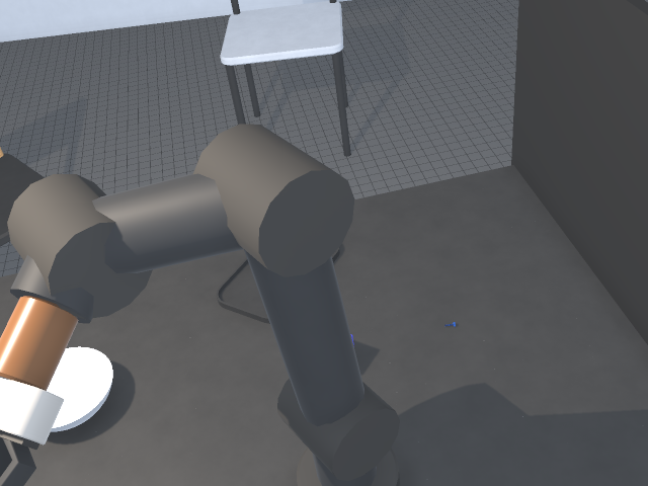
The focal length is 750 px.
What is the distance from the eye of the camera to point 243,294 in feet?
4.50

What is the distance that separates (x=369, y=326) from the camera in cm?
127.6

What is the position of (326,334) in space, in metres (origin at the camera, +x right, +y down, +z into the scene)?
(0.003, 0.097, 0.792)

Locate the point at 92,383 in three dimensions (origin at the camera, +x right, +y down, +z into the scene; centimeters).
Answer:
(-38.5, 23.3, 124.2)

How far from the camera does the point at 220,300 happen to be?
135.3cm

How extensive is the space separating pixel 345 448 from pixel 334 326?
0.18 metres

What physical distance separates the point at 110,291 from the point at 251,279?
0.67 m

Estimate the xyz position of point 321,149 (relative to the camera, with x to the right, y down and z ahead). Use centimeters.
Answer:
(-1.0, -37.0, 295.6)

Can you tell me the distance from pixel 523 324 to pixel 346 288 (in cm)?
31.7

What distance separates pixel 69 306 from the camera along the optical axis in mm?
707

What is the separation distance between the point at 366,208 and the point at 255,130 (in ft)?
2.73

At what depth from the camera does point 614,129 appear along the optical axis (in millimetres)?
1128

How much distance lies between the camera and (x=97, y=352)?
1.24 metres

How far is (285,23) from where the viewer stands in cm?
279.9

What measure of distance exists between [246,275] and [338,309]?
637mm

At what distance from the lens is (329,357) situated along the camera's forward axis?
814 millimetres

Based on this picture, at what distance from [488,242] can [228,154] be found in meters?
0.82

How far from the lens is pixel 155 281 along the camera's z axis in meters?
1.43
